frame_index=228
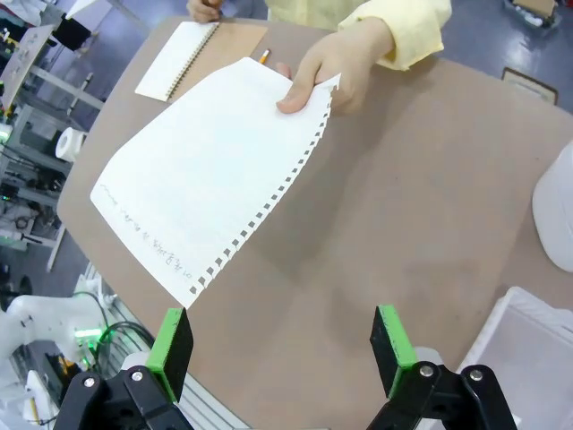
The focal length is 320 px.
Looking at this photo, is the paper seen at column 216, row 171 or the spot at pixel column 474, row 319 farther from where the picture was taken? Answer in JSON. {"estimate": "spot at pixel column 474, row 319"}
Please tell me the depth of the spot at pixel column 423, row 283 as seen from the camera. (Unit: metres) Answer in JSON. {"estimate_m": 0.356}
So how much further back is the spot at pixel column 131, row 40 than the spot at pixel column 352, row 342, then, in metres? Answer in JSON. {"estimate_m": 2.058}
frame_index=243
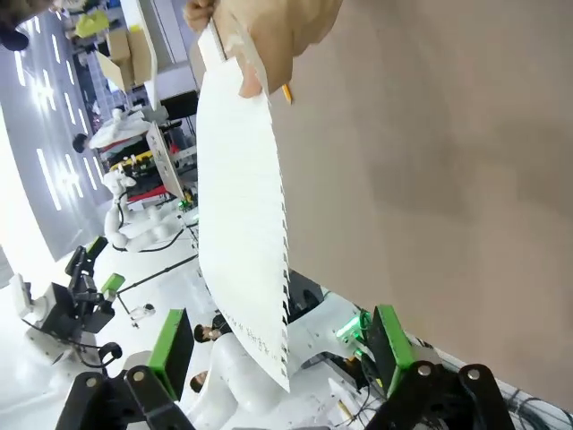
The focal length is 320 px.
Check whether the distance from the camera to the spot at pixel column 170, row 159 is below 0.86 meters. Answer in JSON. {"estimate": false}
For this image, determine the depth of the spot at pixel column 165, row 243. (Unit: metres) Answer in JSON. {"estimate_m": 2.462}
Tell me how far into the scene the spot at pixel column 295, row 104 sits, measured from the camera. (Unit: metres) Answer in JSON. {"estimate_m": 0.435}
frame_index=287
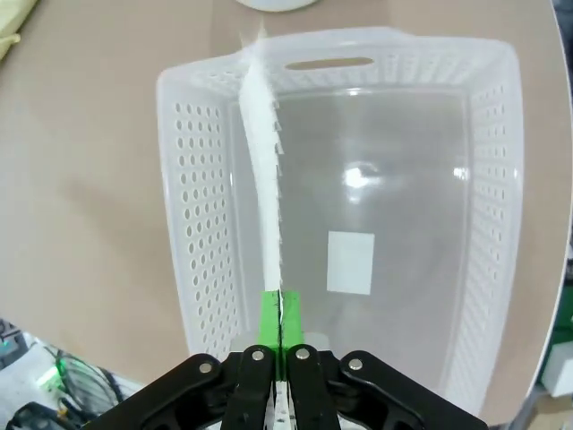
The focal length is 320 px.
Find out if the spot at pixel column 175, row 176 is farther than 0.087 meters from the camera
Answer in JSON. {"estimate": true}
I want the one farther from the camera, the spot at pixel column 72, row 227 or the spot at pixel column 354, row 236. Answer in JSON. {"estimate": "spot at pixel column 72, row 227"}
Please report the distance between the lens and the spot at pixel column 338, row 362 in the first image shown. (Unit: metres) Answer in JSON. {"estimate_m": 0.374}
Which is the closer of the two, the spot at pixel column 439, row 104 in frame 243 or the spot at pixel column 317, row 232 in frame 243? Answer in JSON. {"estimate": "spot at pixel column 439, row 104 in frame 243"}
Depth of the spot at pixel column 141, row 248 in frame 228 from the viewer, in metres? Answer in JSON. {"estimate_m": 0.214}
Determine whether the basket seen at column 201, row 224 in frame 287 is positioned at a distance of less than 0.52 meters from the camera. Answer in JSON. {"estimate": true}
